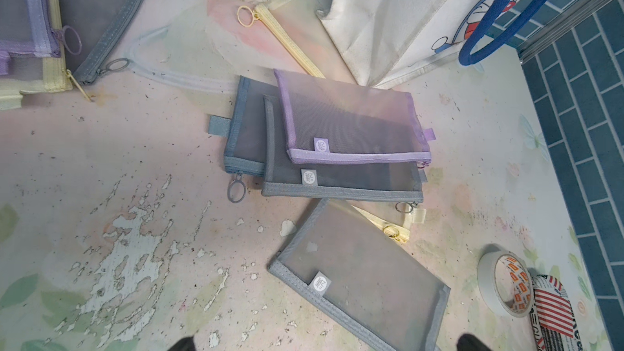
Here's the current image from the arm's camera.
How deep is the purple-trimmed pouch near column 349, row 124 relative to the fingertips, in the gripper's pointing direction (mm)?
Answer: Roughly 299 millimeters.
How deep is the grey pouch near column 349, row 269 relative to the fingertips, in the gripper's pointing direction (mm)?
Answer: Roughly 185 millimeters.
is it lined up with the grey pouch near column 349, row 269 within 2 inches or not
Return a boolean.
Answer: False
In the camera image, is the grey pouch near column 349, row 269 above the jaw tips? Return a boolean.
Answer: True.
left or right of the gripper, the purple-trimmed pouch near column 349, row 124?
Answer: Right for the purple-trimmed pouch near column 349, row 124.
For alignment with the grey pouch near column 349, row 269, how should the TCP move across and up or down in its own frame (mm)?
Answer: Move 27 millimeters to the right and 141 millimeters down.
